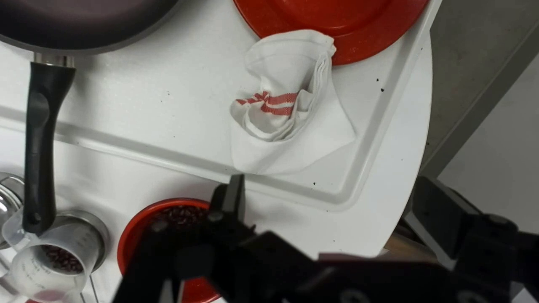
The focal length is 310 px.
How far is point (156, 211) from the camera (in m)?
0.368
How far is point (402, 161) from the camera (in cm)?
44.2
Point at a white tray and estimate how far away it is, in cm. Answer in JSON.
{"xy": [152, 95], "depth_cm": 38.8}
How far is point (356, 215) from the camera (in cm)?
46.0
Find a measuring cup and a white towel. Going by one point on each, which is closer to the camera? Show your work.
Measuring cup: pixel (47, 275), depth ≈ 38.3 cm
White towel: pixel (291, 123), depth ≈ 32.7 cm
Comparison: 32.7 < 38.3
Answer: white towel
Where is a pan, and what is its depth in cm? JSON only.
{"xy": [62, 28], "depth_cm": 34.1}
